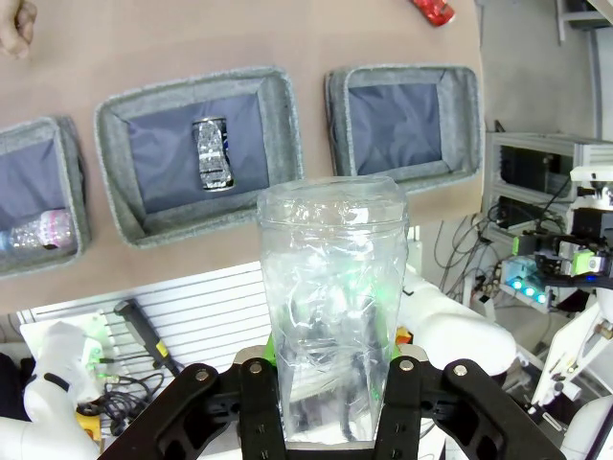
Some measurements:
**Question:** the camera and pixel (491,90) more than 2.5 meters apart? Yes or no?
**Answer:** No.

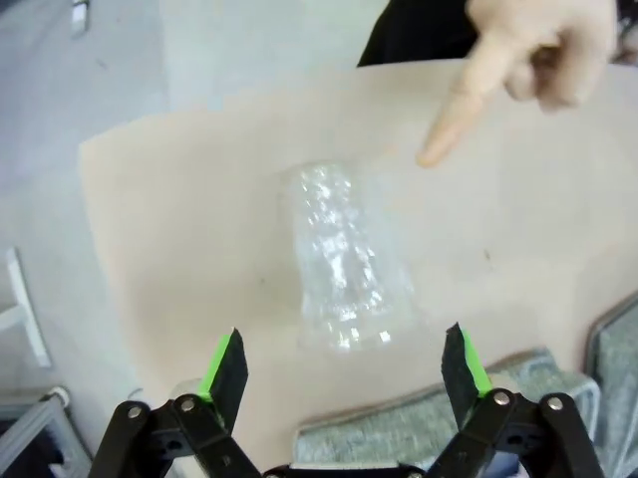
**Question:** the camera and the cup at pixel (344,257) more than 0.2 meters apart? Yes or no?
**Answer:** Yes.

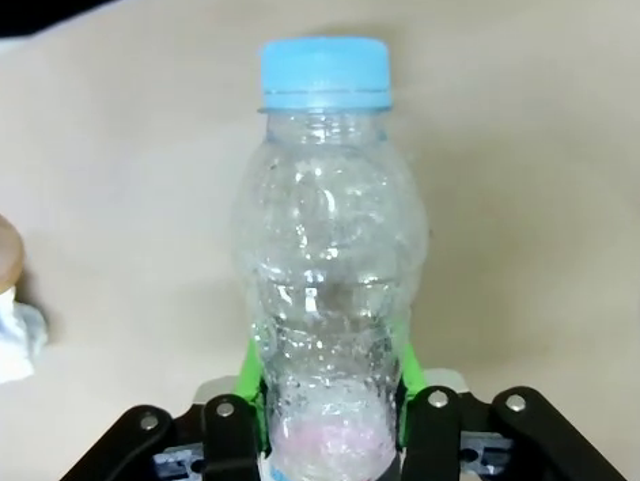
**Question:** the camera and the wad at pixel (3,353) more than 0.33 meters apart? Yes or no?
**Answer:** No.

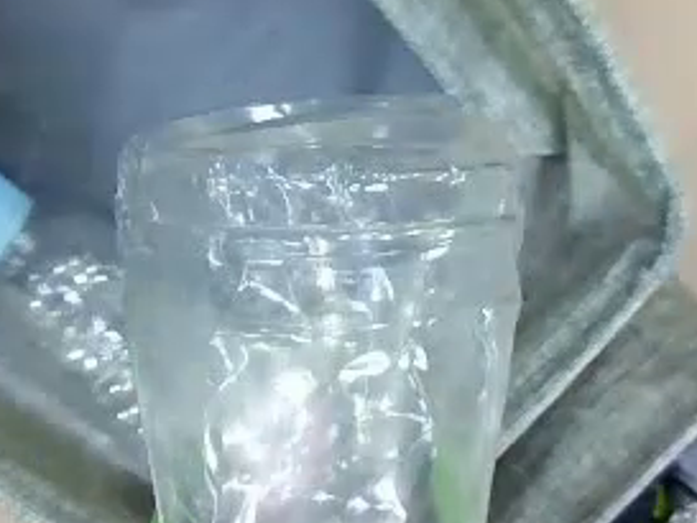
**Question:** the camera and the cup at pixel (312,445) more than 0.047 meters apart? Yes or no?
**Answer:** Yes.

